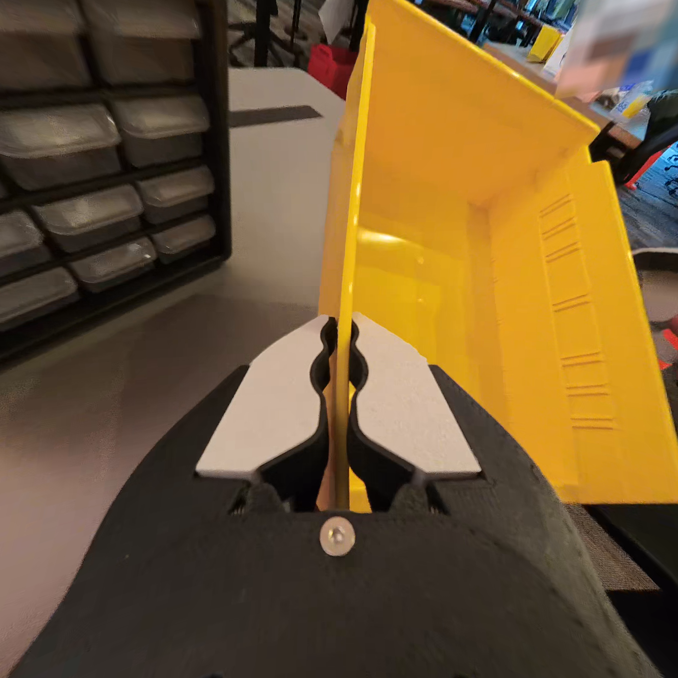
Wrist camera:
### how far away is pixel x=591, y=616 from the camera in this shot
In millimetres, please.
It's about 44mm away.

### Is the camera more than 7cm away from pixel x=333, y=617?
Nope

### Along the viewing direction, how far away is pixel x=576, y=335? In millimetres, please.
Approximately 219mm.

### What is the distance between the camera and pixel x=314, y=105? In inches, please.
Looks like 23.5in.

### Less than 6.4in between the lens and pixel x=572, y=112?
Nope

